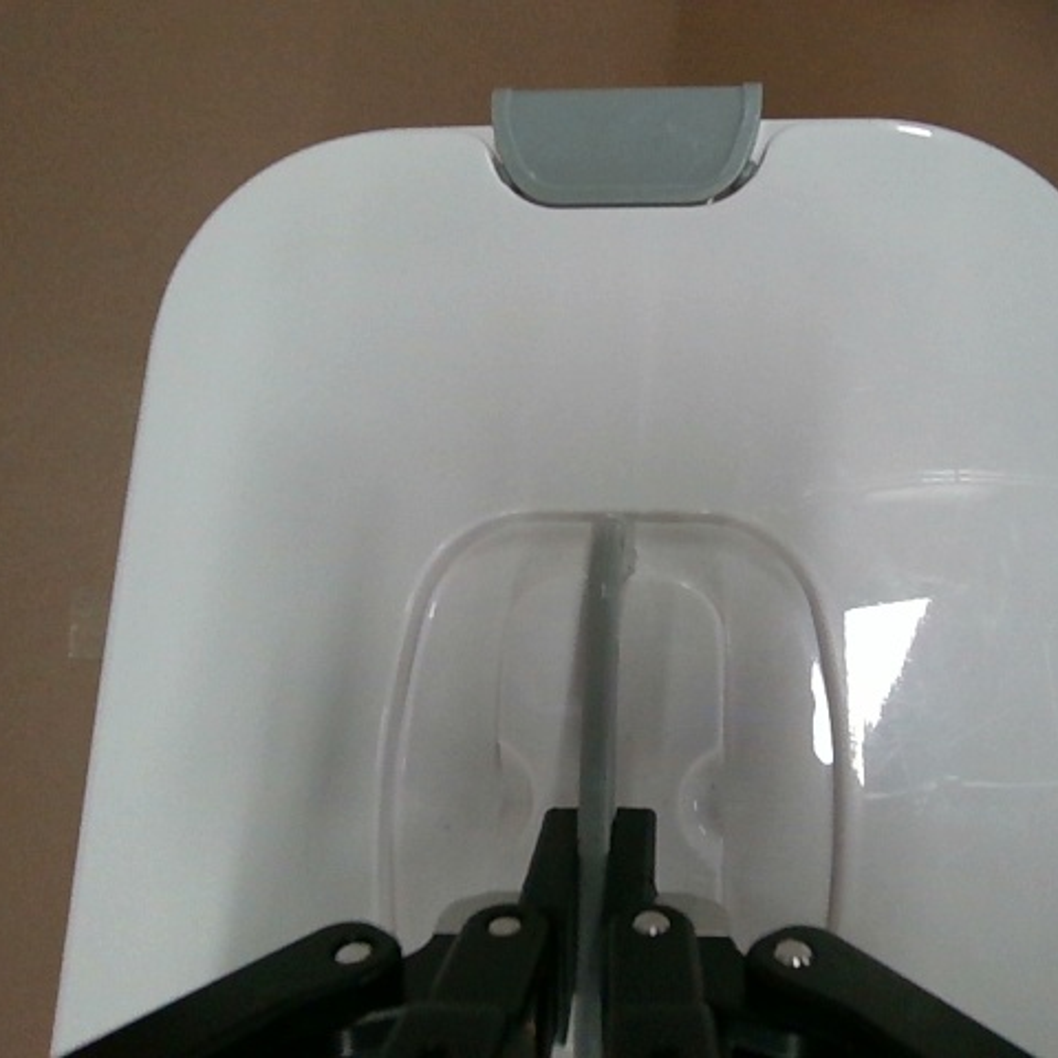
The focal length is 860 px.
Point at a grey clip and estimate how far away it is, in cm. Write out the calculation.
Pixel: (611, 144)
Edges: (497, 148), (755, 144)
Size in pixels = sqrt((755 - 497)**2 + (148 - 144)**2) = 258 px
True size ~ 5.9 cm
Depth = focal length * true size / size in pixels = 860 * 5.9 / 258 = 19.7 cm
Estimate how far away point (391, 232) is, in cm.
19.5
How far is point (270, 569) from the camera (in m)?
0.185
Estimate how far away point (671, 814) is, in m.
0.188
